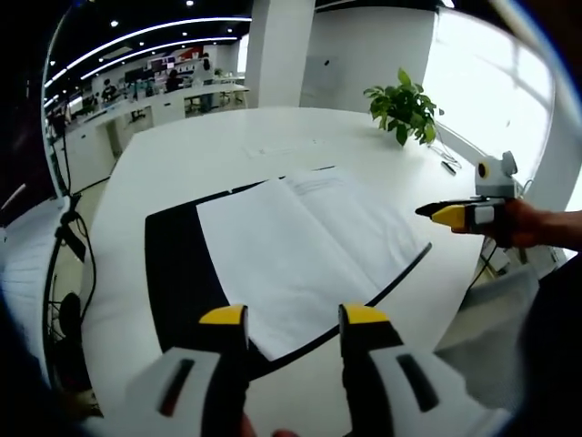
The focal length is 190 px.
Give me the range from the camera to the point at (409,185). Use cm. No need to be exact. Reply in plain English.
The point at (409,185) is at a depth of 50cm.
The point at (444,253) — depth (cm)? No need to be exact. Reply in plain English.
The point at (444,253) lies at roughly 32cm from the camera.
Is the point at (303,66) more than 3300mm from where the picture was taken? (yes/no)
No
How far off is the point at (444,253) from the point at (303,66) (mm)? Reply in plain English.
The point at (303,66) and the point at (444,253) sit about 3131mm from each other.
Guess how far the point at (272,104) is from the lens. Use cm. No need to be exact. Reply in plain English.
Along the camera's viewing axis, the point at (272,104) is 254cm out.
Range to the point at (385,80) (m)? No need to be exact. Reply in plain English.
The z-distance from the camera to the point at (385,80) is 1.89m.
